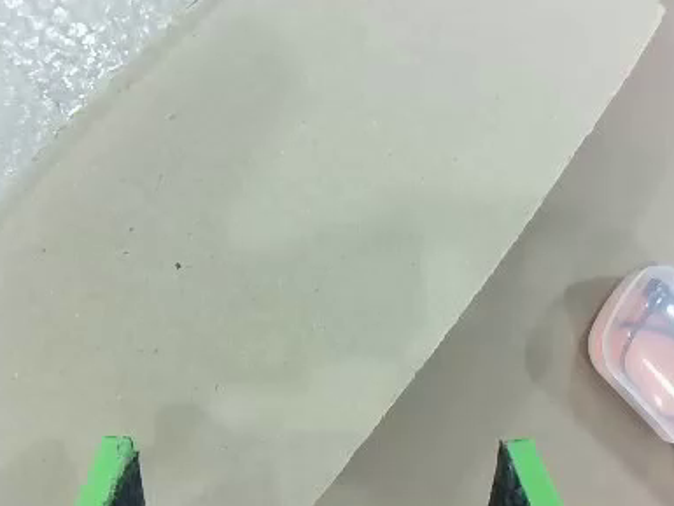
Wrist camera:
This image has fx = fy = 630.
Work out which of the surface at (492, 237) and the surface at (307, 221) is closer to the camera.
The surface at (307, 221)
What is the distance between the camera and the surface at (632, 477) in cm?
26.8 cm
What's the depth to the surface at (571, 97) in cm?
22.3 cm
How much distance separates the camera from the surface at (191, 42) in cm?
14.8 cm
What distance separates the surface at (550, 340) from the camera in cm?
26.7 cm
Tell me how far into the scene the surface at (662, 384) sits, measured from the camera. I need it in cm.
27.6 cm
